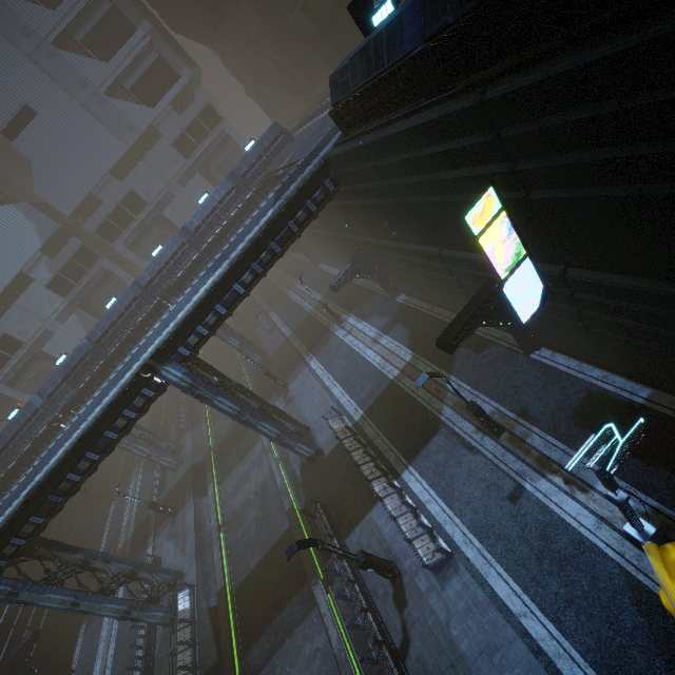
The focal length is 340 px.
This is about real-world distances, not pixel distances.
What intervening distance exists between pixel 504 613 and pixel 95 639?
3249cm

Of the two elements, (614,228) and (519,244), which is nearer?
(614,228)

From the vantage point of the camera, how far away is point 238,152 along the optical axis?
49.5 m

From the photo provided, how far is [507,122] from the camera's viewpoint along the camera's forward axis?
25.0 ft

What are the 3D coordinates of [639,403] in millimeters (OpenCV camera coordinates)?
(11052, 2411, 12344)

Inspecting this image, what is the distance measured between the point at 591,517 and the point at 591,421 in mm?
3486

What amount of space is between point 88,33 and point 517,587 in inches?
2507

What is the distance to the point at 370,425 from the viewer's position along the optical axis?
20.5m

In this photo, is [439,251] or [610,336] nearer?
[610,336]

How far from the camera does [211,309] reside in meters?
16.9

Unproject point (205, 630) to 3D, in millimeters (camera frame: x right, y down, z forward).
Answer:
(-7930, 17533, 20219)

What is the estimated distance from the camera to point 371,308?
28.1 m

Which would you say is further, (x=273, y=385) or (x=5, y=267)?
(x=5, y=267)

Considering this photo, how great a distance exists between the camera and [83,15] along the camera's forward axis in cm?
3925

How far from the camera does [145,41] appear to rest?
41594mm

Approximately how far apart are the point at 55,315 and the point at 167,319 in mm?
42326

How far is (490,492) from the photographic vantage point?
13914 mm

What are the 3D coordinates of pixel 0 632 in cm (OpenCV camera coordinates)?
(-2530, 2214, 2534)

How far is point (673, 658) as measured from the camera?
8.73 meters

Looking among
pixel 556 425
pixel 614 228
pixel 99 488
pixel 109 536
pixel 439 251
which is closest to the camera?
pixel 614 228

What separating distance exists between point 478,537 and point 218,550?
18.7 m

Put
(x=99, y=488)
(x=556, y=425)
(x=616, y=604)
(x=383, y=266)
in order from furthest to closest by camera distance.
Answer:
(x=99, y=488)
(x=383, y=266)
(x=556, y=425)
(x=616, y=604)

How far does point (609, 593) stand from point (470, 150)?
13545mm
